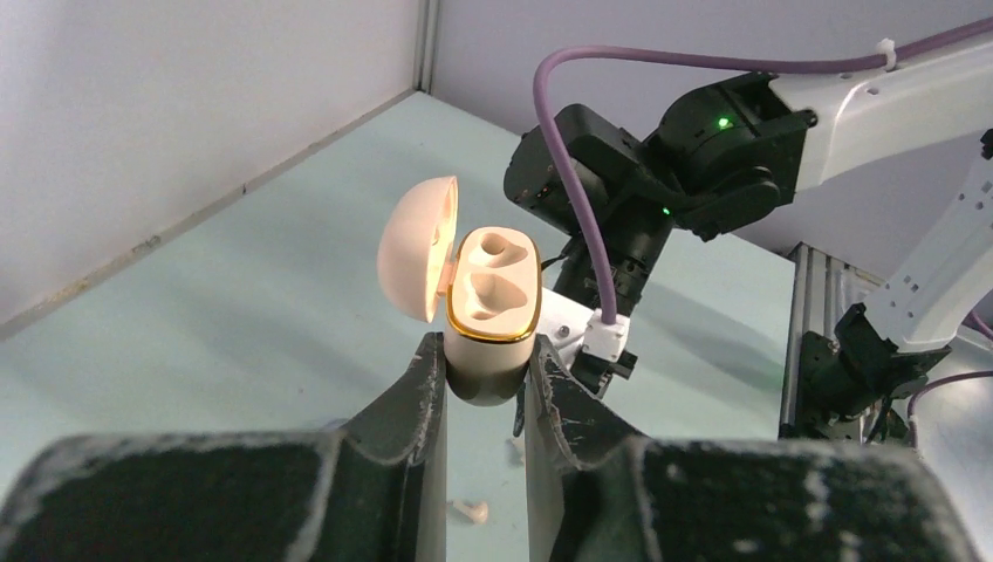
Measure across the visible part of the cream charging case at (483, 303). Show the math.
Actual size ≈ 5.1 cm
Edges: (406, 193), (526, 363)
Size in pixels = √((526 - 406)² + (363 - 193)²) = 208 px
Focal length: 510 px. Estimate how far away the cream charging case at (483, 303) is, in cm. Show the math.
Depth = focal length · actual size / size in pixels = 510 · 5.1 / 208 = 12.5 cm
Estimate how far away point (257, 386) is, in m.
0.477
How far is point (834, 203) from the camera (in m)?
0.767
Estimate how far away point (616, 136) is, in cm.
31.0
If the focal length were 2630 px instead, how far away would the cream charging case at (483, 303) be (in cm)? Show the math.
Depth = focal length · actual size / size in pixels = 2630 · 5.1 / 208 = 64.5 cm
